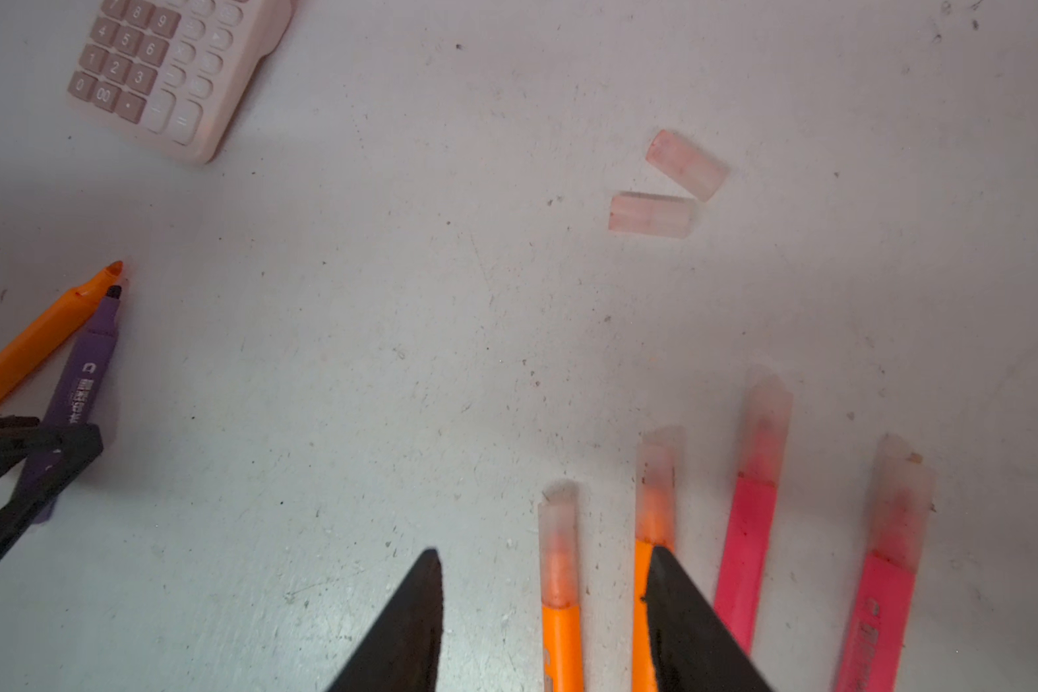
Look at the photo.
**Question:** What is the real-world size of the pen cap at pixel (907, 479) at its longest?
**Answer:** 4.3cm.

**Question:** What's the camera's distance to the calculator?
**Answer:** 25.8cm.

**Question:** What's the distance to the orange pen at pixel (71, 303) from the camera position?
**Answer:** 24.3cm.

